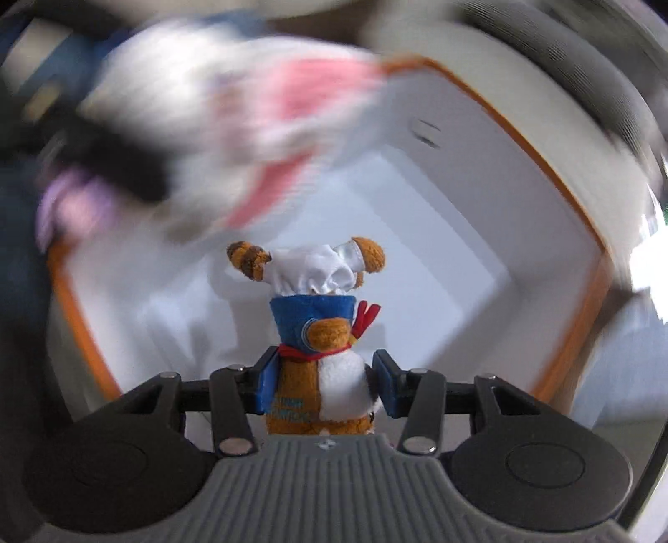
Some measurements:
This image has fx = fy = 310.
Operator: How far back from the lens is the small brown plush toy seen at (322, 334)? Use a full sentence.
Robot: Seen from the camera, the small brown plush toy seen at (322, 334) lies at a depth of 4.4 in.
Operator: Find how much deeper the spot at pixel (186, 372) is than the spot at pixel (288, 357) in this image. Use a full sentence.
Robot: The front-to-back separation from the spot at pixel (288, 357) back to the spot at pixel (186, 372) is 3.3 in.
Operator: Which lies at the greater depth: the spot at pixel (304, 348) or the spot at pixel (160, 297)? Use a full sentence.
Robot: Ranking the spot at pixel (304, 348) and the spot at pixel (160, 297) by depth, the farther comes out as the spot at pixel (160, 297).
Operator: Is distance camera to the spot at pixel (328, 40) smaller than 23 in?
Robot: Yes
